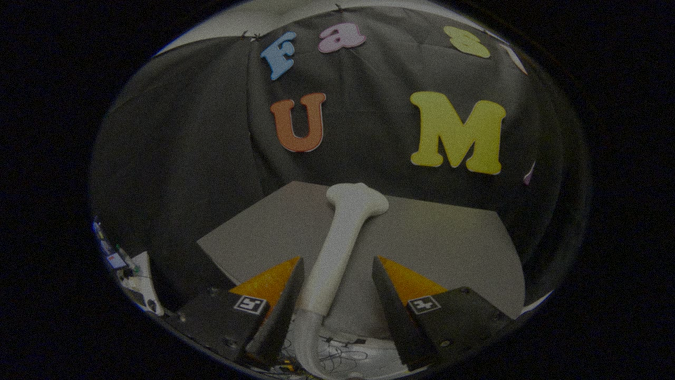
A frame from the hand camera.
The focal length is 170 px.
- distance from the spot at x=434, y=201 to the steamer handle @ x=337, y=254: 60.5 cm.
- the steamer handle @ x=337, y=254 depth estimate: 16.6 cm.
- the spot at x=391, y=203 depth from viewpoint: 32.4 cm.
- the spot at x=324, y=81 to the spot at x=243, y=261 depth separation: 32.8 cm.
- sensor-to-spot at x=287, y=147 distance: 71.9 cm.
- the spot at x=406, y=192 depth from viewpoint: 65.6 cm.
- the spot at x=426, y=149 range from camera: 53.5 cm.
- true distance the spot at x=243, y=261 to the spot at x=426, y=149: 62.7 cm.
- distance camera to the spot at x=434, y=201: 62.8 cm.
